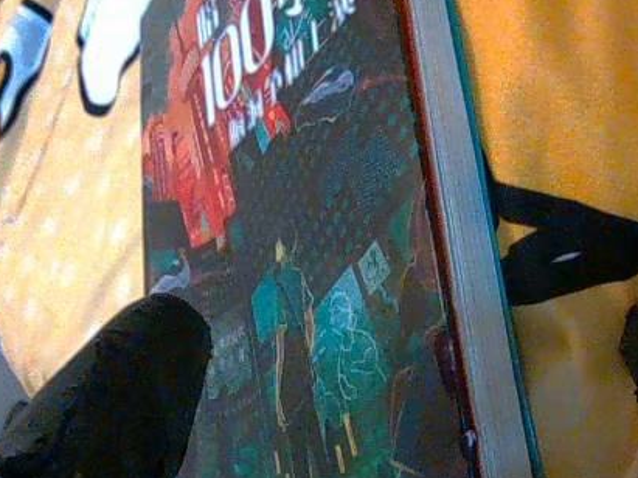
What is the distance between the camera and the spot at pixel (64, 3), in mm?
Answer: 407 mm
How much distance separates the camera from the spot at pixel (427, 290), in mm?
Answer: 107 mm
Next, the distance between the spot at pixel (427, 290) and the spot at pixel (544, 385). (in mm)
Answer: 25 mm
